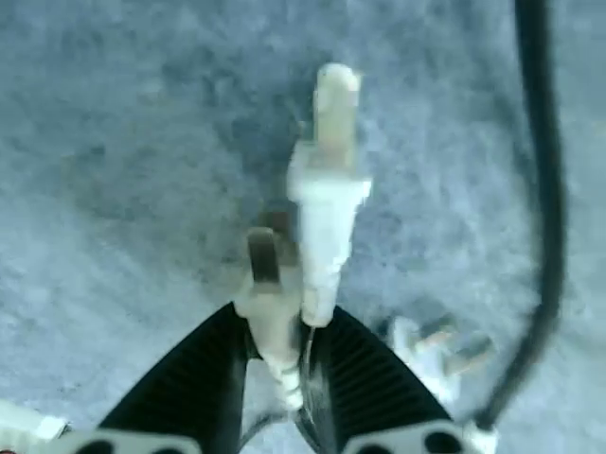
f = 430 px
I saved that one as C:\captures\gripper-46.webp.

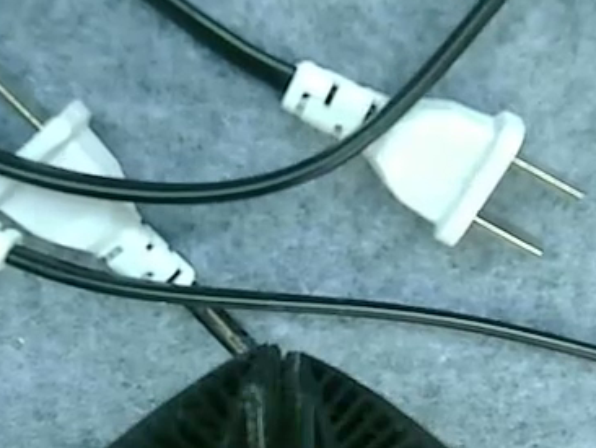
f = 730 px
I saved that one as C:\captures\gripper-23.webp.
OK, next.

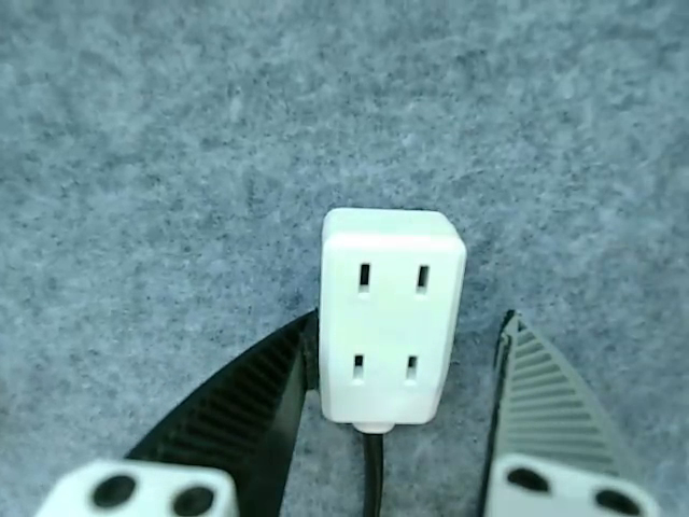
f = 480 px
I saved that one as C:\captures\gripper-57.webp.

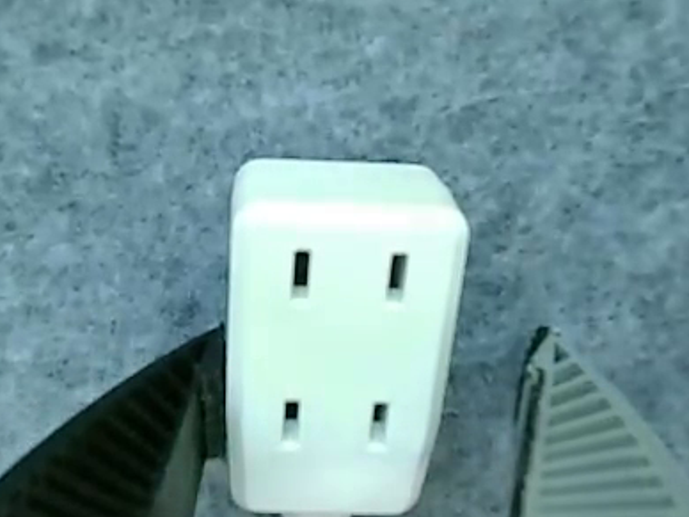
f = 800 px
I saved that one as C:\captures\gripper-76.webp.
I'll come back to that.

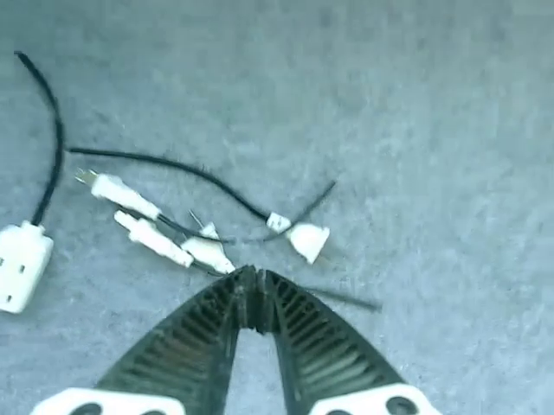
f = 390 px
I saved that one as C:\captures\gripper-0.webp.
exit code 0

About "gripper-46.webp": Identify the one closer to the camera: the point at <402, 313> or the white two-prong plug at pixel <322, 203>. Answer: The white two-prong plug at pixel <322, 203>.
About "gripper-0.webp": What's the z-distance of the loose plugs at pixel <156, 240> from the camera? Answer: Around 237 millimetres.
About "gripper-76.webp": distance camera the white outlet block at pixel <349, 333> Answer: Around 106 millimetres.
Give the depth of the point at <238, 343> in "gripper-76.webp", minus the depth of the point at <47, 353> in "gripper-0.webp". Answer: -162 millimetres.
